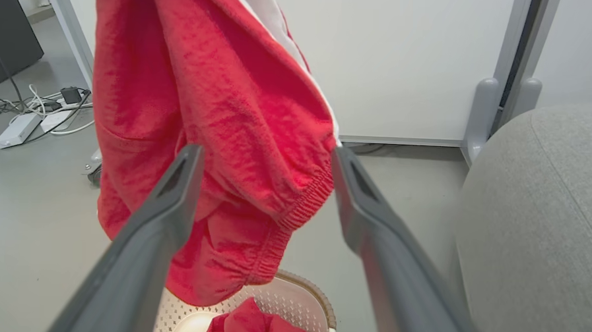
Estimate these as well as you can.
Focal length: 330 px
- pixel column 380, row 22 distance to camera: 63.8 centimeters
- pixel column 223, row 271 distance to camera: 19.9 centimeters
- pixel column 236, row 171 distance to camera: 15.0 centimeters
